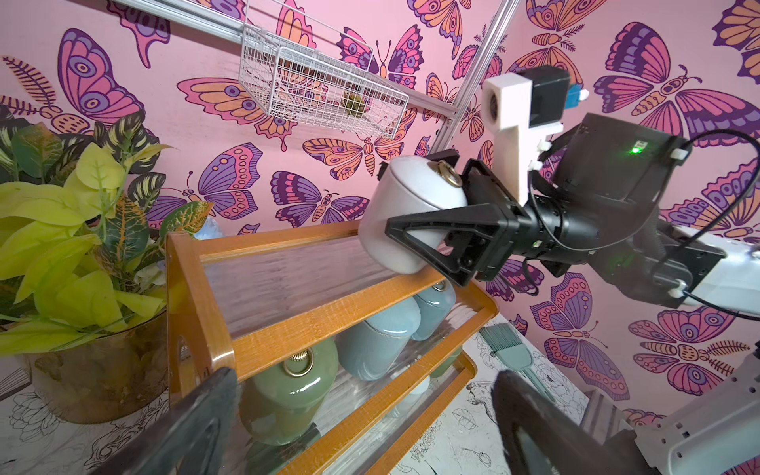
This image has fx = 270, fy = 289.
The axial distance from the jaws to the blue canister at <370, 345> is 14 centimetres.
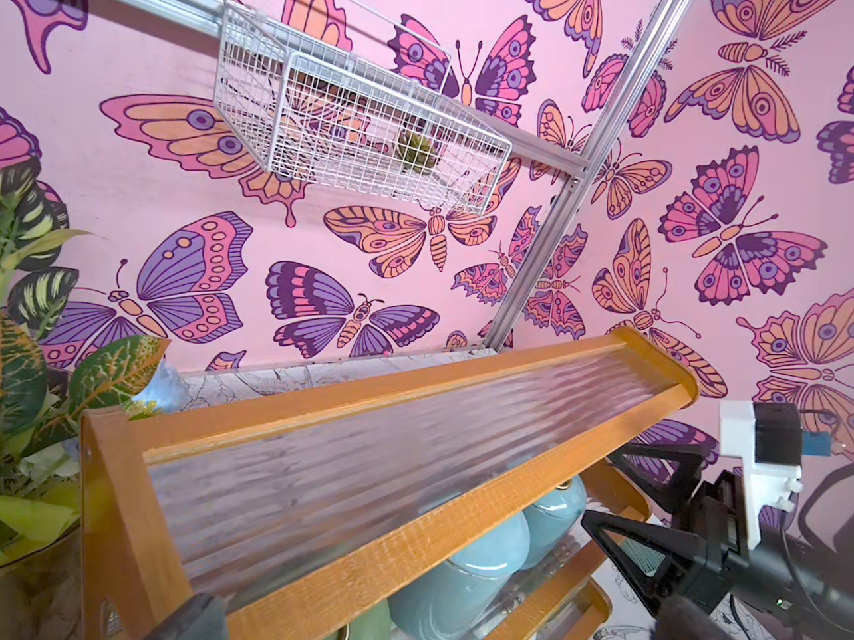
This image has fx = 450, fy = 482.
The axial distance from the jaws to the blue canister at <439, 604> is 12 centimetres.
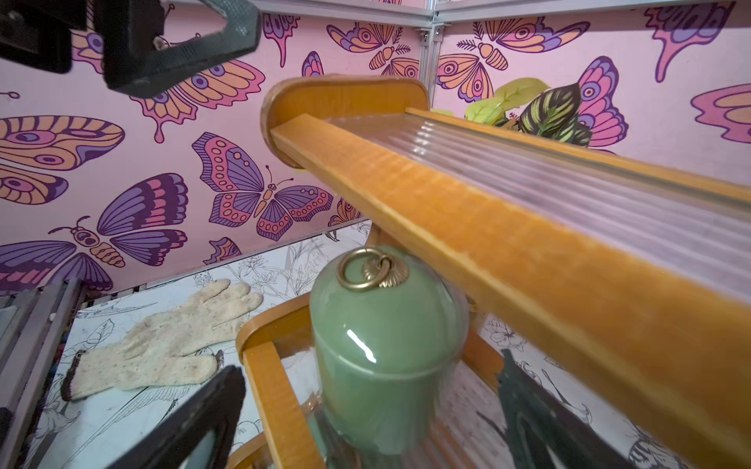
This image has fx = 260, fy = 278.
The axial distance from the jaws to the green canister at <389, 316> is 2 centimetres.
